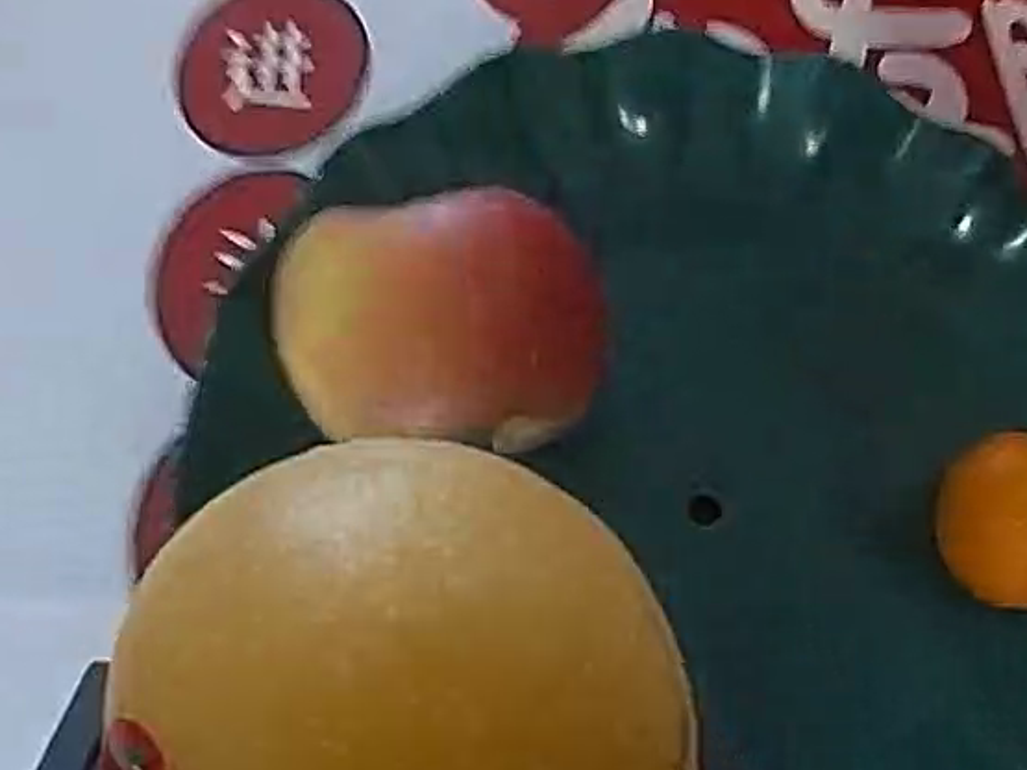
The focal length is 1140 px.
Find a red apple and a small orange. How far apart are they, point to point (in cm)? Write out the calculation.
Red apple: pixel (435, 317), depth ≈ 21.4 cm
Small orange: pixel (1016, 517), depth ≈ 21.9 cm
Offset in the image plane ≈ 13.5 cm
Depth offset = 21.9 − 21.4 = 0.5 cm
Distance = √(offset in the image plane² + depth offset²) = √(13.5² + 0.5²) = 13.5 cm
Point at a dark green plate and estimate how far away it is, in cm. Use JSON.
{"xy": [826, 337], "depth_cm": 26.5}
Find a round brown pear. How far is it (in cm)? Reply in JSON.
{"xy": [398, 728], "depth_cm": 7.7}
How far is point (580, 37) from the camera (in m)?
0.310
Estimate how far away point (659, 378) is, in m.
0.264
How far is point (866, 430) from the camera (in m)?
0.256
